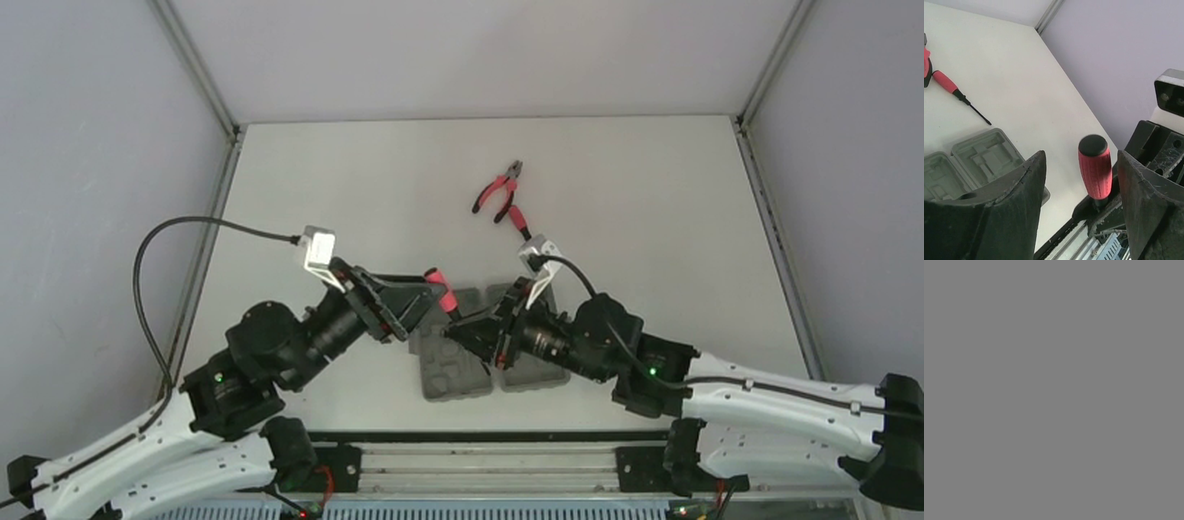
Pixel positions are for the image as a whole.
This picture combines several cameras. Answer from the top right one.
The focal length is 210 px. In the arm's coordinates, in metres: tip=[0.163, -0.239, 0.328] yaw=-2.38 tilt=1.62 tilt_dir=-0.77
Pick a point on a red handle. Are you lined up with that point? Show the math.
Red handle: at (1095, 167)
Going straight down, the gripper lands at: (1081, 156)
Error right in the picture ≈ 0.002 m
Error up in the picture ≈ -0.013 m
Picture right, in the arm's axes = (cos(yaw), sin(yaw)) = (cos(-2.38), sin(-2.38)) = (-0.724, -0.690)
Picture up, in the arm's axes = (-sin(yaw), cos(yaw)) = (0.690, -0.724)
Move = error right × picture right + error up × picture up = 0.002 × (-0.724, -0.690) + (-0.013) × (0.690, -0.724) = (-0.010, 0.008) m
Target = tip + move = (0.163, -0.239) + (-0.010, 0.008) = (0.153, -0.231) m
Length of the move = √((-0.010)² + 0.008²) = 0.013 m
Lined up (within 0.02 m)? 0.013 < 0.02, so yes
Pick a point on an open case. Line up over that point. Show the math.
Open case: at (974, 157)
Going straight down, the gripper lands at: (1081, 156)
Error right in the picture ≈ -0.023 m
Error up in the picture ≈ 0.163 m
Picture right, in the arm's axes = (cos(yaw), sin(yaw)) = (cos(-2.38), sin(-2.38)) = (-0.724, -0.690)
Picture up, in the arm's axes = (-sin(yaw), cos(yaw)) = (0.690, -0.724)
Move = error right × picture right + error up × picture up = -0.023 × (-0.724, -0.690) + 0.163 × (0.690, -0.724) = (0.129, -0.102) m
Target = tip + move = (0.163, -0.239) + (0.129, -0.102) = (0.292, -0.341) m
Length of the move = √(0.129² + (-0.102)²) = 0.164 m
Lined up already (within 0.02 m)? 0.164 ≥ 0.02, so no
